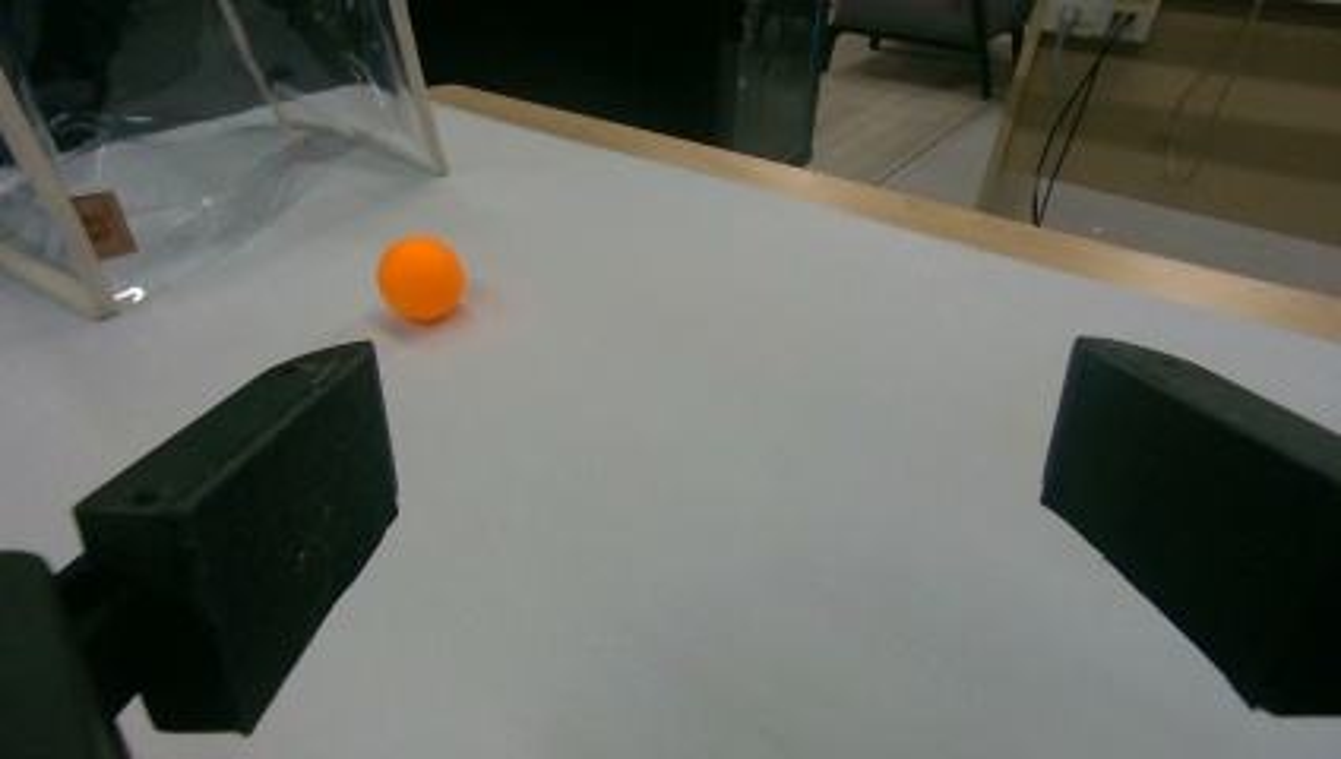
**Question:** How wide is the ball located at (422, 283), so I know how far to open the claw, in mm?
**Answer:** Roughly 39 mm

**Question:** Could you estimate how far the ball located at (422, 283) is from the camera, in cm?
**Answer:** Roughly 32.0 cm

